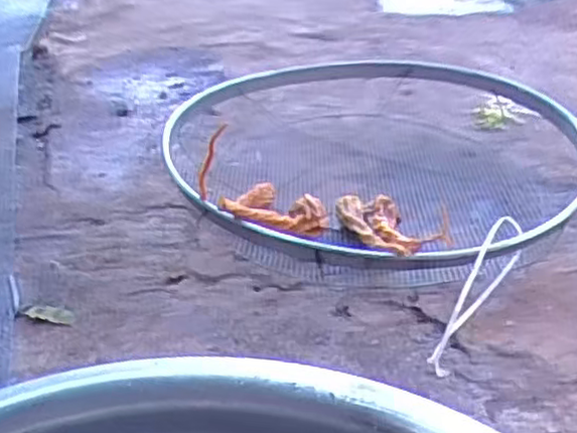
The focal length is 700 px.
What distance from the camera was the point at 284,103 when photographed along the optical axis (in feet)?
4.017

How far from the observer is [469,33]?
1.570 m

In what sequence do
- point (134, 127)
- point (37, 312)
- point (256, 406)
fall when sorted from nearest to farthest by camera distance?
point (256, 406), point (37, 312), point (134, 127)

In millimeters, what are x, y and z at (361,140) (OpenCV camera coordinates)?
(112, -118, 1086)

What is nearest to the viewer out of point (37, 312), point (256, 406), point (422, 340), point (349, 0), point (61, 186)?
point (256, 406)

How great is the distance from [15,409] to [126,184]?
60.2cm

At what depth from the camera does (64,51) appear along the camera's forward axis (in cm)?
160.0

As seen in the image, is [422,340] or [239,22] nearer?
[422,340]

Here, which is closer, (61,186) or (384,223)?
(384,223)

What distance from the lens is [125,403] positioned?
45.4 cm

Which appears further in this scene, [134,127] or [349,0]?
[349,0]

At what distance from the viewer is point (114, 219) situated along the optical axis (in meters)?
0.926

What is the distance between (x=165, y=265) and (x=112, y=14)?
4.066ft

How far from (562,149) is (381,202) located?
372mm

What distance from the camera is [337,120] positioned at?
114.8cm

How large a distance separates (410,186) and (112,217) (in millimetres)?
408

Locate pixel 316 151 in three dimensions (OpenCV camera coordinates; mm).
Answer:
(43, -99, 1066)

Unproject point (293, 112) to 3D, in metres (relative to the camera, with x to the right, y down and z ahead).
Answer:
(0.008, -0.177, 1.183)

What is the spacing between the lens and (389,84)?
45.87 inches

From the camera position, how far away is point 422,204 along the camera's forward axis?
36.39 inches

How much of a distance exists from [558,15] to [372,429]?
1.531 m

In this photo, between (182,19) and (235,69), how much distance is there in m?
0.449

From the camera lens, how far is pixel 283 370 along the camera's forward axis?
45.5cm
